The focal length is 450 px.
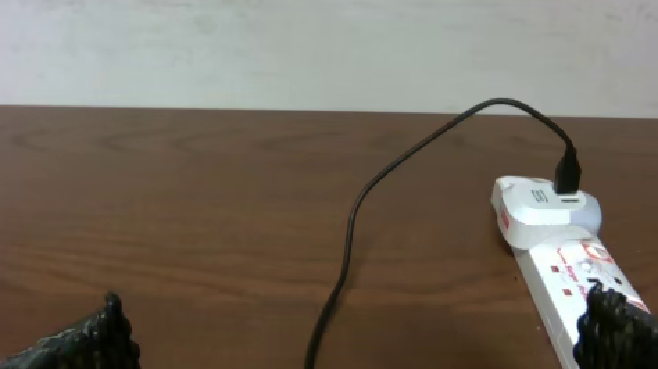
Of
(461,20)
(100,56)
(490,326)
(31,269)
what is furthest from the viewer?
(100,56)

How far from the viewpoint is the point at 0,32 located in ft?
1.968

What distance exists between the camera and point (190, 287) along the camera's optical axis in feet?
1.116

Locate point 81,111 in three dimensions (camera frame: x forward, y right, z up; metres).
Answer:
(0.637, -0.343, 0.101)

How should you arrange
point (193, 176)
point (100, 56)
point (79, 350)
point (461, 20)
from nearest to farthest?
point (79, 350)
point (193, 176)
point (461, 20)
point (100, 56)

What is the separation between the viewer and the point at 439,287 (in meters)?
0.330

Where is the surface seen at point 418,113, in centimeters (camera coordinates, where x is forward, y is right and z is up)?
(61.0, 12.3, 9.8)

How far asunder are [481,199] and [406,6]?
26.3cm

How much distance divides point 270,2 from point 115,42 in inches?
8.39

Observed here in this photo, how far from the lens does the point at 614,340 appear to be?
8.1 cm

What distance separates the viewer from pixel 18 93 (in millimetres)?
646

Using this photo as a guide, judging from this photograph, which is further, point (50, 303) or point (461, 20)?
point (461, 20)

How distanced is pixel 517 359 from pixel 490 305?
0.148 ft

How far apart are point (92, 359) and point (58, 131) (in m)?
0.599

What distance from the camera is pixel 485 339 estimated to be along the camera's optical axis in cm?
28.9

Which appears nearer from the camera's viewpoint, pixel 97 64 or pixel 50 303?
pixel 50 303

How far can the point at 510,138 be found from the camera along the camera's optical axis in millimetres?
533

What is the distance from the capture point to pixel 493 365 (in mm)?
272

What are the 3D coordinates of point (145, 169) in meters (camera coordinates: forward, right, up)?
(0.496, -0.198, 0.016)

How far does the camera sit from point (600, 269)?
29.3 centimetres

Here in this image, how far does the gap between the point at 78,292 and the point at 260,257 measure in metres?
0.135

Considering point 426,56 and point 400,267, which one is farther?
point 426,56

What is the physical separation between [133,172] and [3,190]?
0.126 metres
